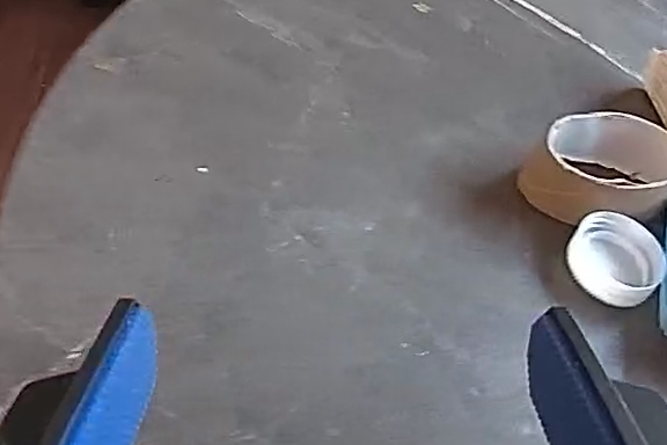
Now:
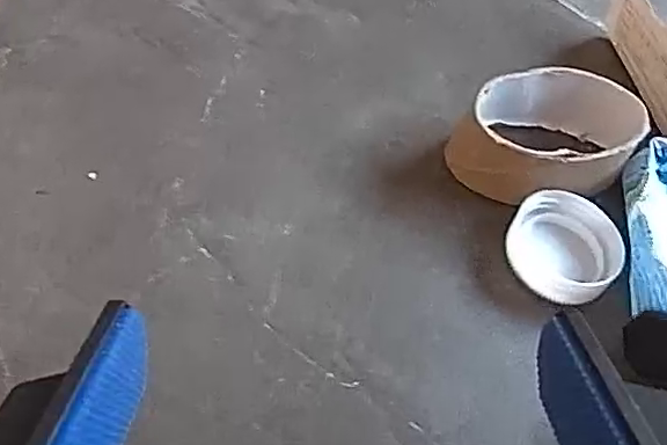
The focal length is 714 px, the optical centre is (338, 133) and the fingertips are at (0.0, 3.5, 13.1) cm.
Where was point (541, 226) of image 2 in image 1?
[597, 241]
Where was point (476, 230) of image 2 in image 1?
[531, 238]
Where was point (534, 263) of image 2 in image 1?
[590, 269]
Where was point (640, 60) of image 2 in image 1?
out of view
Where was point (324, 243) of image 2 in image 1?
[401, 239]
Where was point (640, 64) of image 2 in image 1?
out of view
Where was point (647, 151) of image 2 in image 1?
out of view
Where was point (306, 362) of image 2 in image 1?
[383, 332]
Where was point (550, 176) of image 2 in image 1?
[607, 201]
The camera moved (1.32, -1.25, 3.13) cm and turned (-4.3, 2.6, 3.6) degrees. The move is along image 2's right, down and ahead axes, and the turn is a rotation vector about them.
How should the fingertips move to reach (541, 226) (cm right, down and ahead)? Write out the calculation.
Same point in image 1: (597, 241)
Lens distortion: noticeable, but triangulation still works here
With the camera's turn undone = (597, 241) rotated by (4.3, -2.6, -3.6) degrees = (564, 170)
Disparity in y = 170 − 226 = -56 px
Pixels from centre = 170 − 133 = 37 px
Depth = (focal length × move down − pixels from centre × move ahead) / disparity = (714 × (-1.25) − 37 × 3.13) / (-56) = (-892.5 − 115.81) / (-56) = -1008.31 / (-56) = 18.0 cm
Right of the camera ≈ 5.3 cm
Down from the camera ≈ 2.4 cm
From the fingertips = (right, down, depth) − fingertips = (5.3, 2.4, 18.0) − (0.0, 3.5, 13.1) = (5.3, -1.1, 4.9) cm
Between the fingers? no
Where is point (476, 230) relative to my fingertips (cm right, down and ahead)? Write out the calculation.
Same point in image 1: (531, 238)
Lens distortion: small
With the camera's turn undone = (531, 238) rotated by (4.3, -2.6, -3.6) degrees = (500, 172)
Disparity in y = 172 − 230 = -58 px
Pixels from centre = 172 − 133 = 39 px
Depth = (focal length × move down − pixels from centre × move ahead) / disparity = (714 × (-1.25) − 39 × 3.13) / (-58) = (-892.5 − 122.07) / (-58) = -1014.57 / (-58) = 17.5 cm
Right of the camera = (x − centre x) × depth / focal length = (476 − 338) × 17.5 / 714 = 3.4 cm
Down from the camera = (y − centre y) × depth / focal length = (230 − 133) × 17.5 / 714 = 2.4 cm
From the fingertips = (right, down, depth) − fingertips = (3.4, 2.4, 17.5) − (0.0, 3.5, 13.1) = (3.4, -1.1, 4.4) cm
Between the fingers? no
